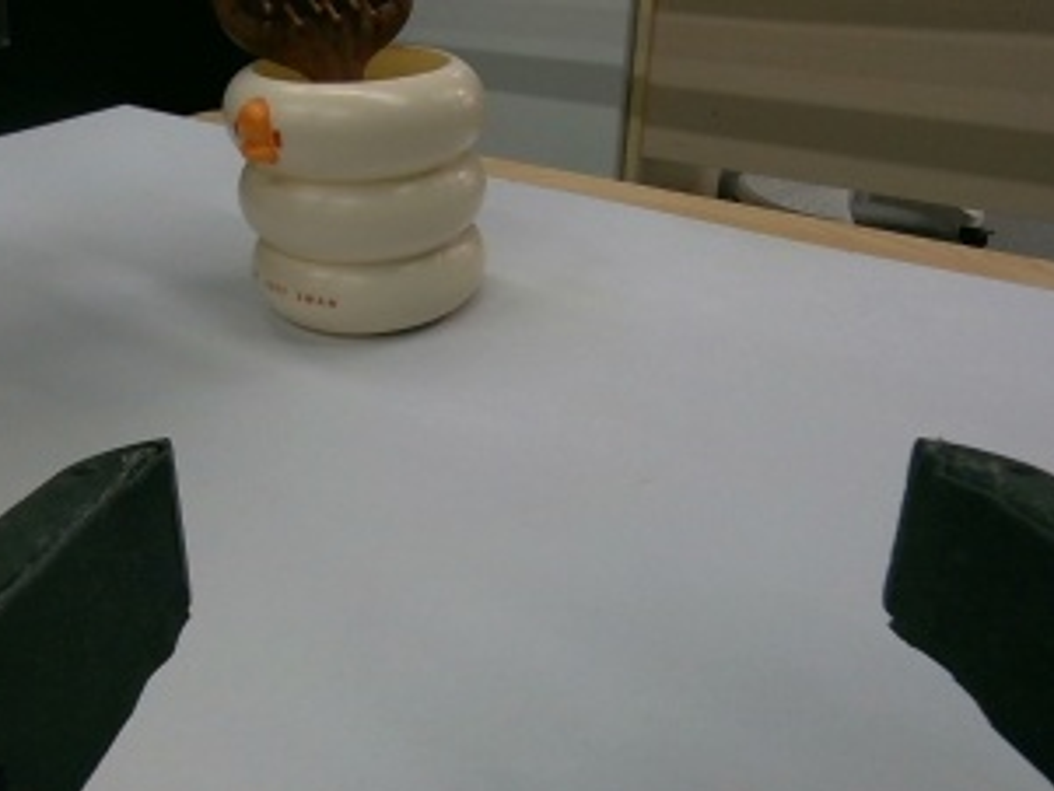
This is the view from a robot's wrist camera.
Width across the cup, please. I need it in millimeters.
97
